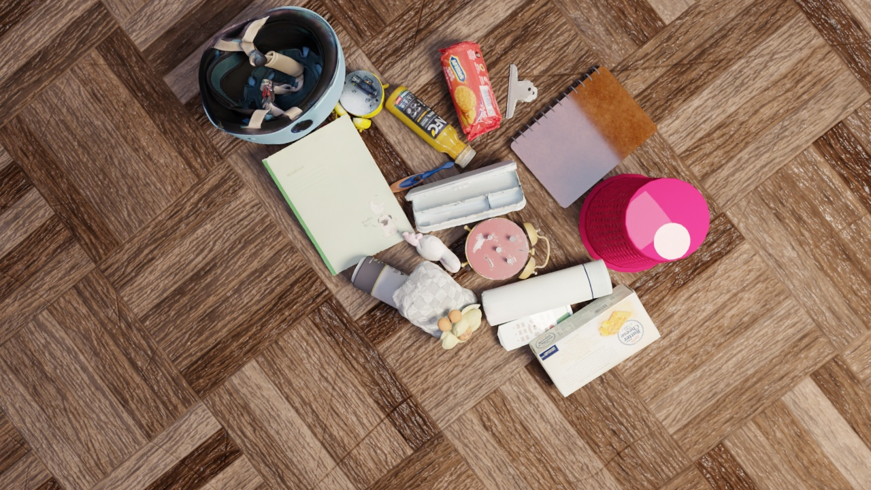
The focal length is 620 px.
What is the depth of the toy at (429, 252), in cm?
114.9
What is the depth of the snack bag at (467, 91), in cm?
114.0
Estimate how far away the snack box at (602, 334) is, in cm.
113.0
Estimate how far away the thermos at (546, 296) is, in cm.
113.3
